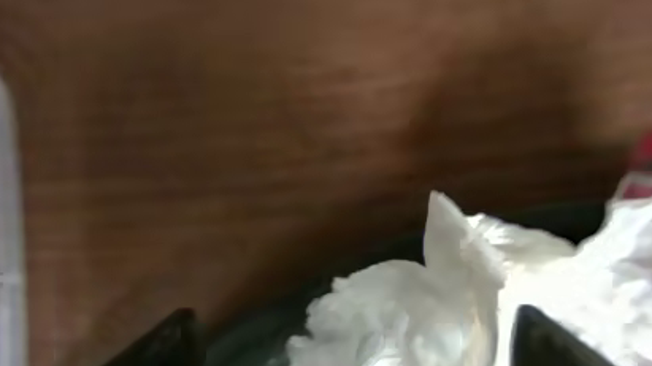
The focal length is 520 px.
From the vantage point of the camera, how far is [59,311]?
6.53 inches

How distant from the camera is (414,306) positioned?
3.72 inches

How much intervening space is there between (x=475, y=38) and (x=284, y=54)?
5.6cm

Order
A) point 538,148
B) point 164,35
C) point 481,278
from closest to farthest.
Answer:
1. point 481,278
2. point 538,148
3. point 164,35

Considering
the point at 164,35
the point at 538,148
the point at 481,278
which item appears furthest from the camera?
the point at 164,35

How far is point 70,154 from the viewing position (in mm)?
166

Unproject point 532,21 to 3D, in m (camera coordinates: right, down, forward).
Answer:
(0.058, -0.046, 0.140)

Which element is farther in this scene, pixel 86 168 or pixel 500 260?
pixel 86 168

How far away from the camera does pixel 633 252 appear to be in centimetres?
9.1

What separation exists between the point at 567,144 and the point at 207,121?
10.4 cm

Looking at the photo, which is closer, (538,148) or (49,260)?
(538,148)

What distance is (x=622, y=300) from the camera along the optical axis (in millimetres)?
91

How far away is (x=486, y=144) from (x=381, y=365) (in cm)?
7.3

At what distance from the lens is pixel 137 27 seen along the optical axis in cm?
16.1

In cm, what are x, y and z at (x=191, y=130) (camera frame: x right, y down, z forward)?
(-4.0, -1.6, 15.8)

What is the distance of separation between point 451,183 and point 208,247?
0.074m

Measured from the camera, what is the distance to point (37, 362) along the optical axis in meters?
0.167

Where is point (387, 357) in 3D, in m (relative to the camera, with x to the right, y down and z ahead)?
(0.011, 0.031, 0.094)

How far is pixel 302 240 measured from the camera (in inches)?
5.96

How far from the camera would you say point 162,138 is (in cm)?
16.0

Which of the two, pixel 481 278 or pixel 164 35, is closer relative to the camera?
pixel 481 278

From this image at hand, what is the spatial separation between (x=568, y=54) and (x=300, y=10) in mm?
78

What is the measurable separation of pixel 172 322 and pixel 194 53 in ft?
0.311
